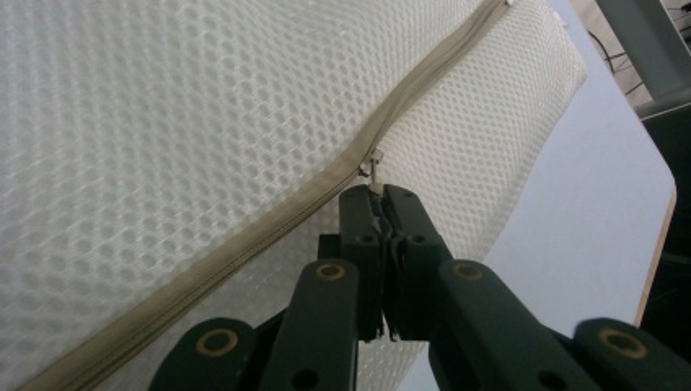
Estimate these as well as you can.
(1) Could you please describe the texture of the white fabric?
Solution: It is a mesh covered in rows of small, rounded holes.
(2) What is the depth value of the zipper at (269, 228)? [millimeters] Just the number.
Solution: 93
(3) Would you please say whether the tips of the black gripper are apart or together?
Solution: Together, nearly closed
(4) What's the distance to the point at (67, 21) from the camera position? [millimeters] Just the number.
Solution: 87
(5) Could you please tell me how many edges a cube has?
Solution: A cube has twelve edges.
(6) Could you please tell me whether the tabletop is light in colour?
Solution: Yes, the tabletop is a pale, whitish colour.
